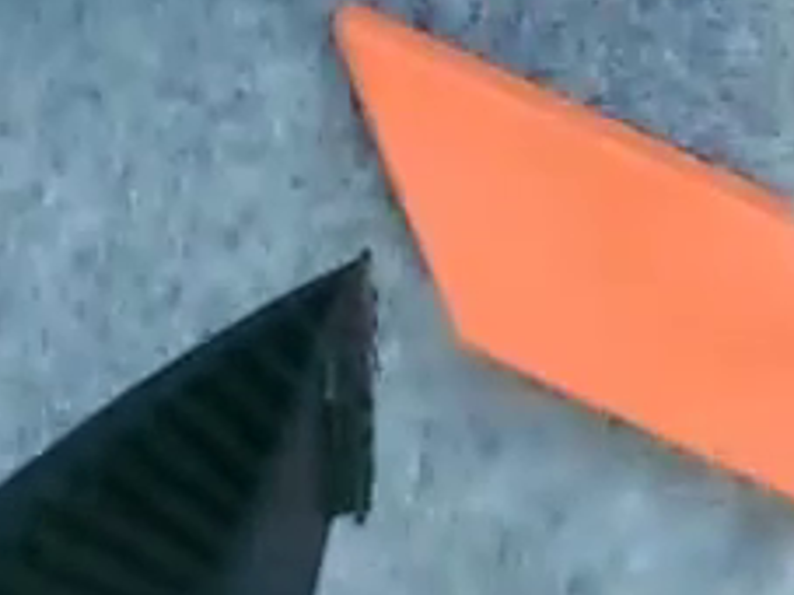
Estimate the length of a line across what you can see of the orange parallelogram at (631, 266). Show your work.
Physical size ≈ 2.6 cm
Endpoints: (571, 397), (682, 156)
Size in the image = sqrt((682 - 571)^2 + (397 - 156)^2) = 265 px
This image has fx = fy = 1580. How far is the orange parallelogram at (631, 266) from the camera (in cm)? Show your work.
Distance = focal length * physical size / size in the image = 1580 * 2.6 / 265 = 15.5 cm
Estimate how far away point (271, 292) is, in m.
0.163
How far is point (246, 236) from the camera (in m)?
0.161
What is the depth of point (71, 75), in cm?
16.0
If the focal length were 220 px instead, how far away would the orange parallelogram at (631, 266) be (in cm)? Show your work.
Distance = focal length * physical size / size in the image = 220 * 2.6 / 265 = 2.2 cm
